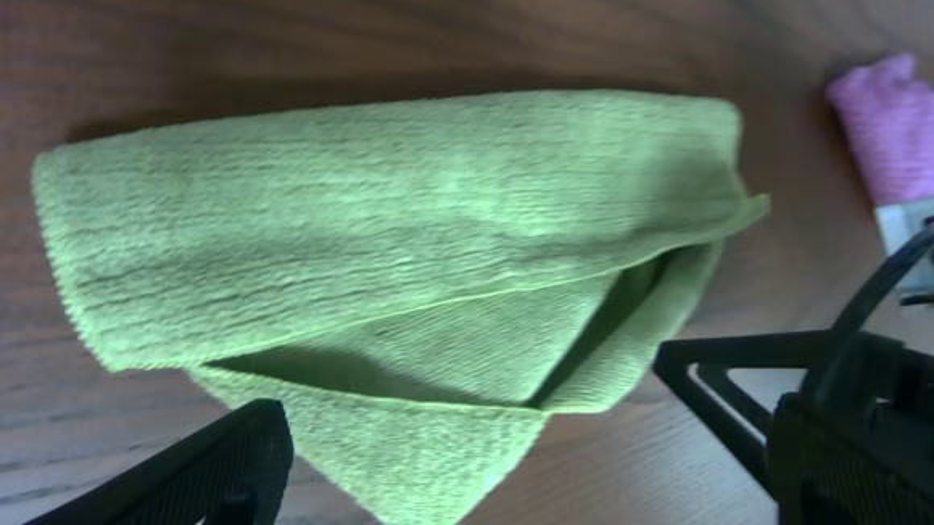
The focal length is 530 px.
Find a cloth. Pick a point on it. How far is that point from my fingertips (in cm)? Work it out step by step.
Where the fingertips would meet: pixel (513, 421), depth: about 9.5 cm
Cloth: pixel (416, 266), depth: about 20.5 cm
Ahead = object depth - fingertip depth = 20.5 - 9.5 = 11.0 cm
Right of the fingertips: about -3.9 cm
Down from the fingertips: about -2.2 cm
Distance = sqrt(ahead^2 + right^2 + down^2) = sqrt(11.0^2 + (-3.9)^2 + (-2.2)^2) = 11.9 cm
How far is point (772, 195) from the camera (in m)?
0.373
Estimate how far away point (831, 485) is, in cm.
7.0
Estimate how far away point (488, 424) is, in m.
0.209
